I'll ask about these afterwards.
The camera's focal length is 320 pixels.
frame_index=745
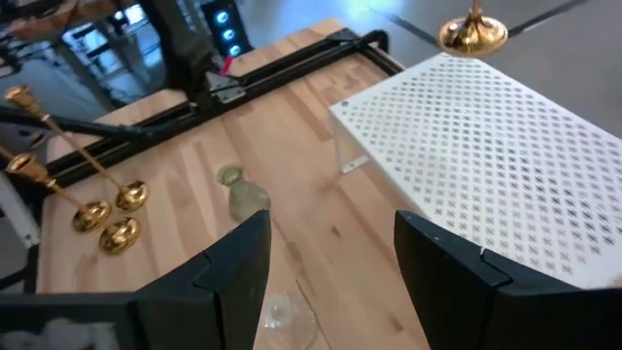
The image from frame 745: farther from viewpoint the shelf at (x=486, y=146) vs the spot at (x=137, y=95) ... spot at (x=137, y=95)
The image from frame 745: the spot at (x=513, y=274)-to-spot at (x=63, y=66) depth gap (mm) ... 1432
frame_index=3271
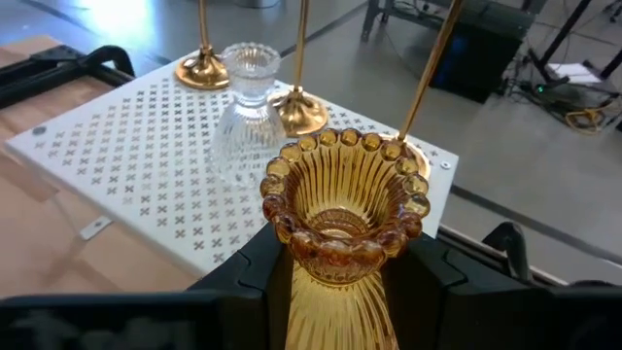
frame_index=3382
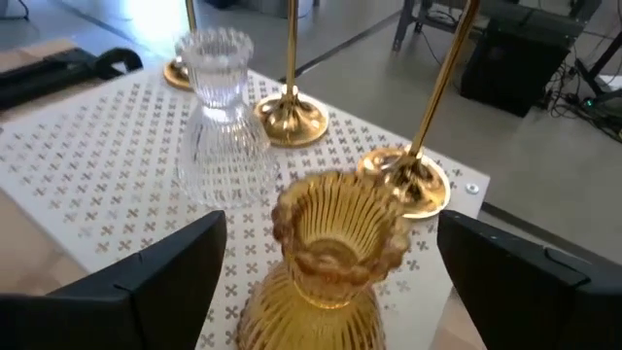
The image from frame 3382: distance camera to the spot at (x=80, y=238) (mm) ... 174
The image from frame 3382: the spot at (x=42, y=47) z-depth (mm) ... 590
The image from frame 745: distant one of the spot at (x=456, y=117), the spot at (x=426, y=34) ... spot at (x=426, y=34)
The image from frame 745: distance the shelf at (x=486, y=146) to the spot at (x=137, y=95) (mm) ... 2485
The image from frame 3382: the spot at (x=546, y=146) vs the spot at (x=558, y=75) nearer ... spot at (x=546, y=146)
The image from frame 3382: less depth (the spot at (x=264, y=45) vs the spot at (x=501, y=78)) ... spot at (x=501, y=78)
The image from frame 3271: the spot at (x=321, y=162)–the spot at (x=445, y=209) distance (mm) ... 1684
